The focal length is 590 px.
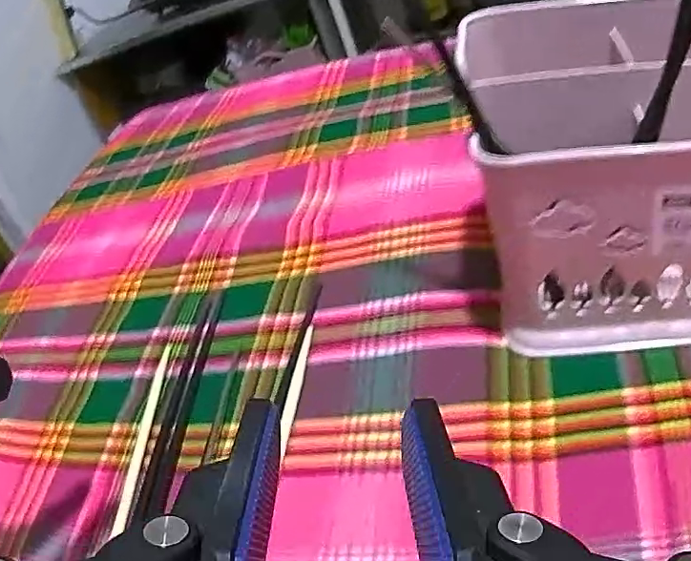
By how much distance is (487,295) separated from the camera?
0.317m

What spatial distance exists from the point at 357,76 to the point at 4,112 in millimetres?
1058

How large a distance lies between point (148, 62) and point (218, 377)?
1430 millimetres

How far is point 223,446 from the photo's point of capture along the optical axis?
0.969ft

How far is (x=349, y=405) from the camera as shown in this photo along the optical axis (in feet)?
0.957

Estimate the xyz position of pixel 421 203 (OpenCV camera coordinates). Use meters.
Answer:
(0.051, -0.052, 0.393)

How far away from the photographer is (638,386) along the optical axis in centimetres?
24.5

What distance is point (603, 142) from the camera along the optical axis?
244mm

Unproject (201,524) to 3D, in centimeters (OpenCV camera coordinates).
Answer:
(-2.2, 3.8, 8.4)

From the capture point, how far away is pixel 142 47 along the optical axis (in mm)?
1469

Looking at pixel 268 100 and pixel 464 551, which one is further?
pixel 268 100

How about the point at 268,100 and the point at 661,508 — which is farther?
the point at 268,100

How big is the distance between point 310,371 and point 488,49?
0.192 meters

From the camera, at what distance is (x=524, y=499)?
0.739ft

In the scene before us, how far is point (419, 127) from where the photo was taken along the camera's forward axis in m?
0.472

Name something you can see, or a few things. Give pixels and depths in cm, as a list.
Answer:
- loose chopsticks [177, 411]: 32.2 cm

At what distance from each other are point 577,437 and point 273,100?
0.506 metres

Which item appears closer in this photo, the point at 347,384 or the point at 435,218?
the point at 347,384
